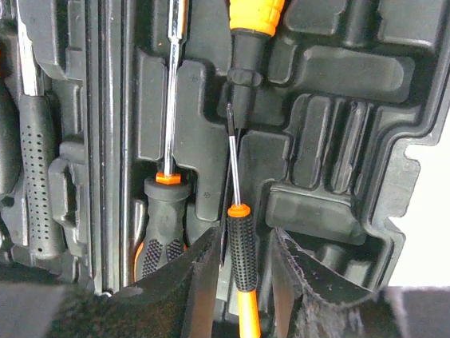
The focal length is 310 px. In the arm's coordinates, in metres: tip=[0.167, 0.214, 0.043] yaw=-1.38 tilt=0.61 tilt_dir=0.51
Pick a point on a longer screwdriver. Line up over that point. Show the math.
Longer screwdriver: pixel (167, 160)
Where the gripper would land: (246, 232)
Error right in the picture ≈ -0.044 m
Error up in the picture ≈ 0.032 m
Picture right, in the arm's axes = (cos(yaw), sin(yaw)) = (cos(-1.38), sin(-1.38)) = (0.190, -0.982)
Picture up, in the arm's axes = (-sin(yaw), cos(yaw)) = (0.982, 0.190)
Move = error right × picture right + error up × picture up = -0.044 × (0.190, -0.982) + 0.032 × (0.982, 0.190) = (0.023, 0.049) m
Target = tip + move = (0.167, 0.214) + (0.023, 0.049) = (0.190, 0.263) m
Distance to move = √(0.023² + 0.049²) = 0.054 m
Lined up already (within 0.02 m)? 0.054 ≥ 0.02, so no
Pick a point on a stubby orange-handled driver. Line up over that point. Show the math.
Stubby orange-handled driver: pixel (255, 16)
Where the gripper would land: (246, 232)
Error right in the picture ≈ 0.004 m
Error up in the picture ≈ 0.095 m
Picture right, in the arm's axes = (cos(yaw), sin(yaw)) = (cos(-1.38), sin(-1.38)) = (0.190, -0.982)
Picture up, in the arm's axes = (-sin(yaw), cos(yaw)) = (0.982, 0.190)
Move = error right × picture right + error up × picture up = 0.004 × (0.190, -0.982) + 0.095 × (0.982, 0.190) = (0.094, 0.014) m
Target = tip + move = (0.167, 0.214) + (0.094, 0.014) = (0.261, 0.228) m
Distance to move = √(0.094² + 0.014²) = 0.095 m
Lined up already (within 0.02 m)? 0.095 ≥ 0.02, so no
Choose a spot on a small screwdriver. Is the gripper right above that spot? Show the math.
Small screwdriver: pixel (242, 264)
Where the gripper would land: (246, 232)
Error right in the picture ≈ -0.001 m
Error up in the picture ≈ -0.017 m
Picture right, in the arm's axes = (cos(yaw), sin(yaw)) = (cos(-1.38), sin(-1.38)) = (0.190, -0.982)
Picture up, in the arm's axes = (-sin(yaw), cos(yaw)) = (0.982, 0.190)
Move = error right × picture right + error up × picture up = -0.001 × (0.190, -0.982) + (-0.017) × (0.982, 0.190) = (-0.017, -0.002) m
Target = tip + move = (0.167, 0.214) + (-0.017, -0.002) = (0.150, 0.212) m
Distance to move = √((-0.017)² + (-0.002)²) = 0.017 m
Lined up (within 0.02 m)? 0.017 < 0.02, so yes
